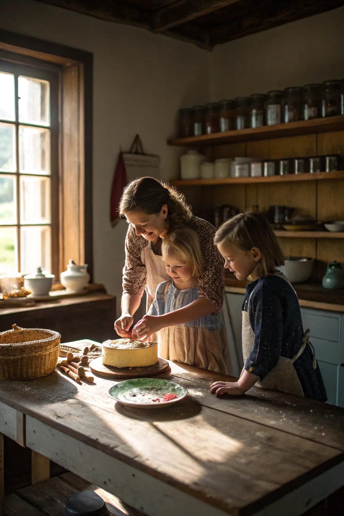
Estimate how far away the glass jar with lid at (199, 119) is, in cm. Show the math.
Edges: (199, 105), (198, 136)
Real span ≈ 24.2 cm
Span in the image = sqrt((199 - 198)^2 + (136 - 105)^2) = 31 px
Focal length ≈ 510 px
Distance = focal length * real span / span in the image = 510 * 24.2 / 31 = 398.1 cm
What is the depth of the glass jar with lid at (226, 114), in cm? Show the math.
Edges: (225, 100), (225, 131)
Real span ≈ 24.4 cm
Span in the image = 131 - 100 = 31 px
Distance = focal length * real span / span in the image = 510 * 24.4 / 31 = 401.4 cm
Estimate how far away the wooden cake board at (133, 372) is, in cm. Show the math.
Edges: (88, 365), (168, 368)
Real span ≈ 29.3 cm
Span in the image = sqrt((168 - 88)^2 + (368 - 365)^2) = 80 px
Distance = focal length * real span / span in the image = 510 * 29.3 / 80 = 186.8 cm
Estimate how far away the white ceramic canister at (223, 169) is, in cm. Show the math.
Edges: (222, 158), (222, 179)
Real span ≈ 16.4 cm
Span in the image = 179 - 158 = 21 px
Distance = focal length * real span / span in the image = 510 * 16.4 / 21 = 398.3 cm
